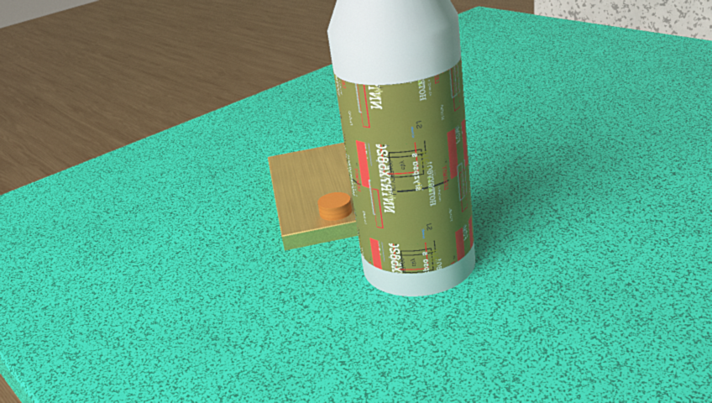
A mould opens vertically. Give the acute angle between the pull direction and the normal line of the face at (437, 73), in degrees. approximately 89°
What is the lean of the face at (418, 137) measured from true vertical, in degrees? approximately 0°
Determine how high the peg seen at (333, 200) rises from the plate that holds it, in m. approximately 0.01 m
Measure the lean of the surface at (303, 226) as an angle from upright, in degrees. approximately 90°
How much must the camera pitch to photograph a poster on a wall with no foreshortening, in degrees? approximately 28°
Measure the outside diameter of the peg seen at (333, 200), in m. approximately 0.02 m
